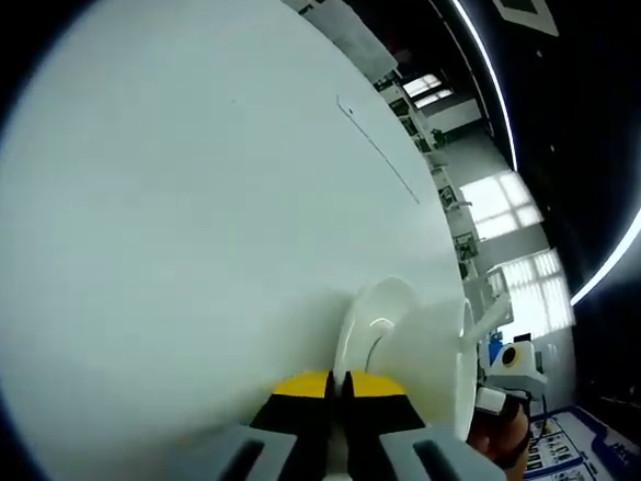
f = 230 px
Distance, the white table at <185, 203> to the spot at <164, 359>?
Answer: 0.072 meters
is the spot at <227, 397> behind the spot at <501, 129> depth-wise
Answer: no
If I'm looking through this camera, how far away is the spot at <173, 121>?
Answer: 0.103 meters
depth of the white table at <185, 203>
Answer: 0.099 meters
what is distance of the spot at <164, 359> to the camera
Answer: 0.067 meters
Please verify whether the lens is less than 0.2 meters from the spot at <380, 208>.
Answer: no
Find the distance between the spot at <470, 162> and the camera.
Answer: 4.865 meters
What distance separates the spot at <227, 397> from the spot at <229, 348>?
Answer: 0.023 meters
